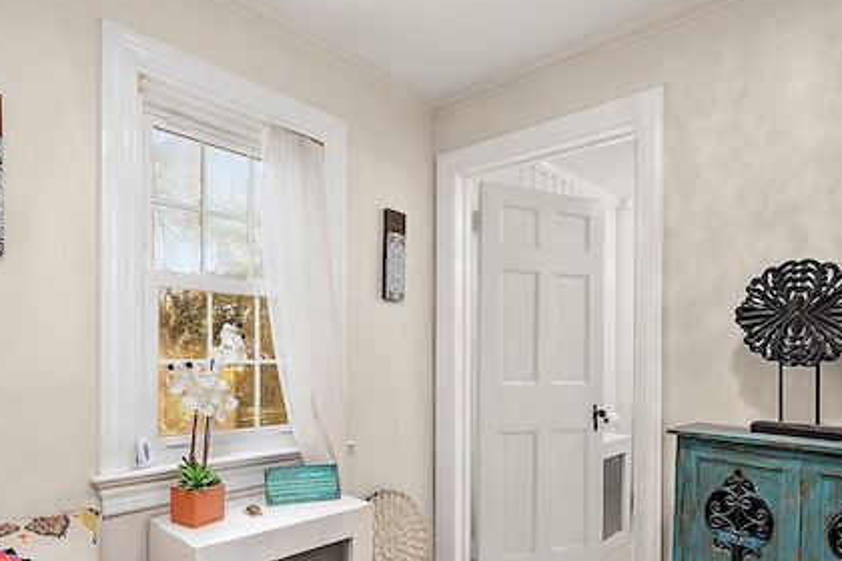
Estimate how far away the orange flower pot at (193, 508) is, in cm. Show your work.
Opposite edges: (169, 505), (225, 505)
True span ~ 18.4 cm
Apparent span = 225 - 169 = 56 px
Focal length ~ 580 px
Distance = focal length * true span / apparent span = 580 * 18.4 / 56 = 190.6 cm
